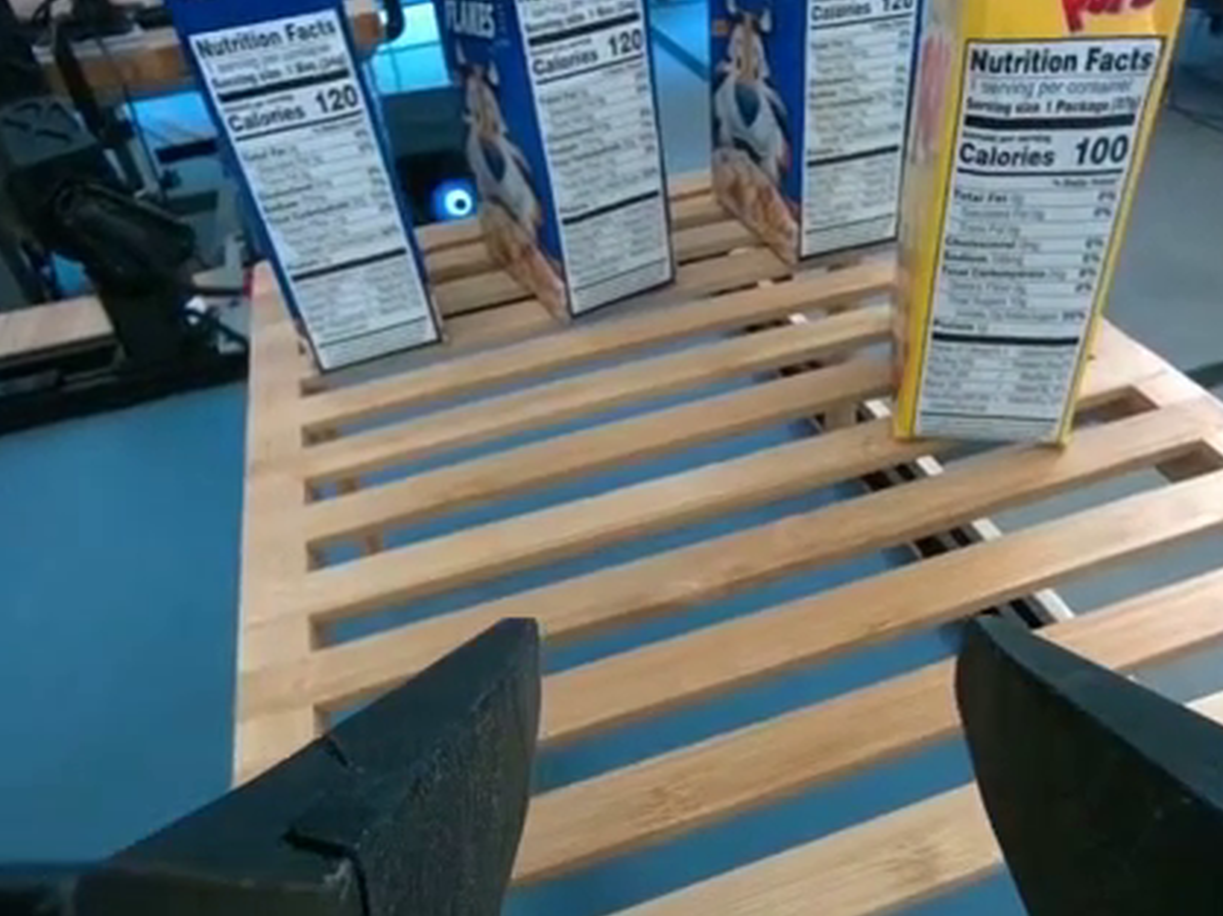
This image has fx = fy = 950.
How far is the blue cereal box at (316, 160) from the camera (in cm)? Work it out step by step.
Physical span ≈ 4.0 cm
Edges: (244, 185), (385, 137)
Apparent span = √((385 - 244)² + (185 - 137)²) = 149 px
Depth = focal length · physical span / apparent span = 950 · 4.0 / 149 = 25.5 cm
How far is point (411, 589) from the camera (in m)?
0.220
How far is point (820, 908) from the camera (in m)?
0.151
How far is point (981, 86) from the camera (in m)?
0.179
